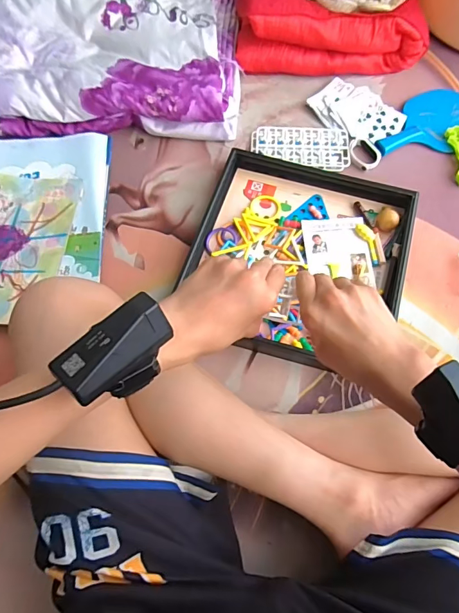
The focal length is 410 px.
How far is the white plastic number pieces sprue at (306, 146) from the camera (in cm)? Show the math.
Edge pixels: (251, 142), (349, 151)
True span ~ 16.8 cm
Span in pixels = sqrt((349 - 251)**2 + (151 - 142)**2) = 98 px
Depth = focal length * true span / span in pixels = 410 * 16.8 / 98 = 70.3 cm
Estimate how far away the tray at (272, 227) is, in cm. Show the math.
Edge pixels: (188, 251), (401, 302)
True span ~ 32.4 cm
Span in pixels = sqrt((401 - 188)**2 + (302 - 251)**2) = 219 px
Depth = focal length * true span / span in pixels = 410 * 32.4 / 219 = 60.7 cm
